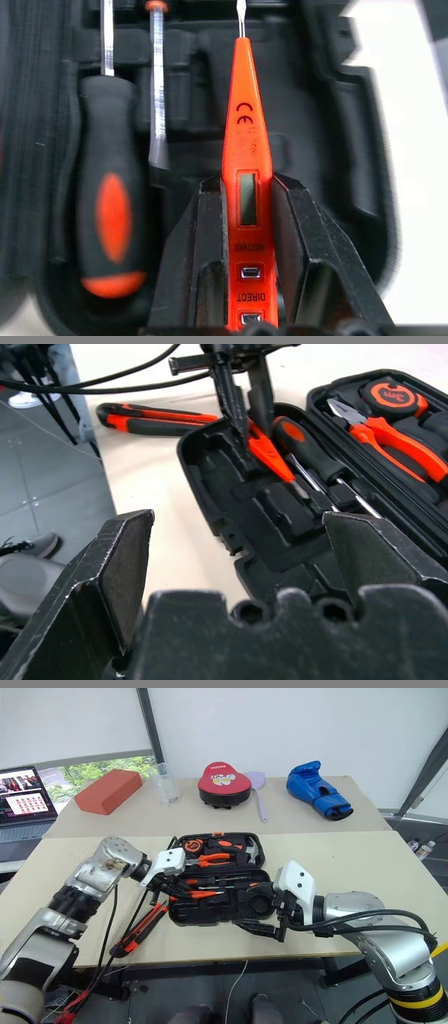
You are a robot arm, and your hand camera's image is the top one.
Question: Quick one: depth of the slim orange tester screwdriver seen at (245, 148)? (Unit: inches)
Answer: The camera is 3.5 in from the slim orange tester screwdriver seen at (245, 148).

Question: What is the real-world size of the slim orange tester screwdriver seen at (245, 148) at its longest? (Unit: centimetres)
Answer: I make the slim orange tester screwdriver seen at (245, 148) about 9.5 cm.

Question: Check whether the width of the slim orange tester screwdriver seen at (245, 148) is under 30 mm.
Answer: Yep.

